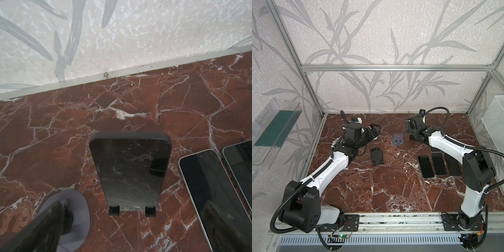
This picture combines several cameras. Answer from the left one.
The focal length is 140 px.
I'm the arm. In my wrist camera, how far is the black stand at 114,210 above or below where I'm pointing? No need to be exact.
=> It's 11 centimetres down.
Do I correct left or right to get aligned with the black stand at 114,210?
=> Should be left.
State the distance between the gripper fingertips and the phone at 129,170. No need to be exact.
=> About 5 centimetres.
How far does the camera sit from the black stand at 114,210? No need to be exact.
=> Approximately 21 centimetres.
